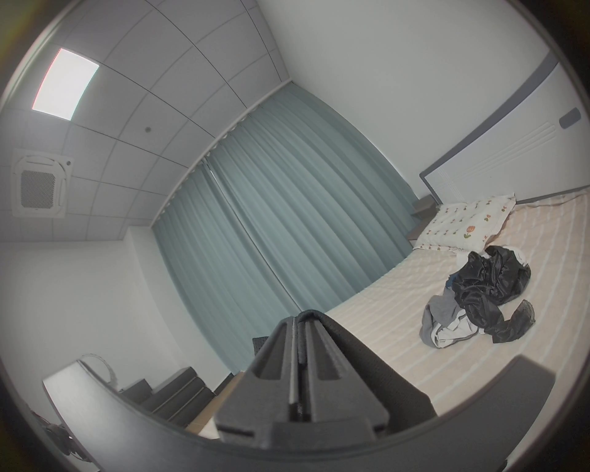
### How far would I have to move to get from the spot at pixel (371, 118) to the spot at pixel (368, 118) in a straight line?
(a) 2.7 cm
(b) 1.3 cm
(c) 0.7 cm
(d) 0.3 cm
a

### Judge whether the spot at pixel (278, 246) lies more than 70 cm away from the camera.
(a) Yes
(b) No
a

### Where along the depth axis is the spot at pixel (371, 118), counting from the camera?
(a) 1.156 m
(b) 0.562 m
a

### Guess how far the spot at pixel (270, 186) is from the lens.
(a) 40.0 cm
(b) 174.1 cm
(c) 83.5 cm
b

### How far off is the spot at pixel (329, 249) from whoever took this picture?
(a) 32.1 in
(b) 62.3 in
b

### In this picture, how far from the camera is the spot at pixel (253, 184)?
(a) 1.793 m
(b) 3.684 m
a

